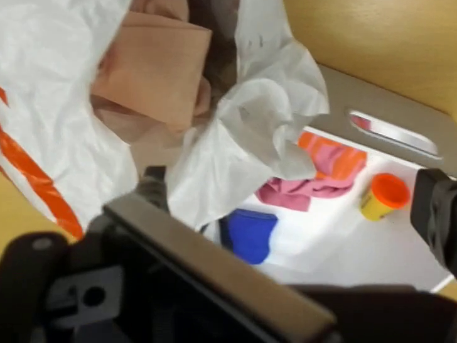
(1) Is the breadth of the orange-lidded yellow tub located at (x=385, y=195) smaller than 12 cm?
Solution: Yes.
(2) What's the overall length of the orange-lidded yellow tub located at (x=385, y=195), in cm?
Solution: Approximately 6.8 cm.
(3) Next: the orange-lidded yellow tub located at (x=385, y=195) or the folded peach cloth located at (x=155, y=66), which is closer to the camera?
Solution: The folded peach cloth.
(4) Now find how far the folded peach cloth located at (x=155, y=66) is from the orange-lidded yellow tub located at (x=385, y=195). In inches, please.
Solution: Approximately 13.9 in.
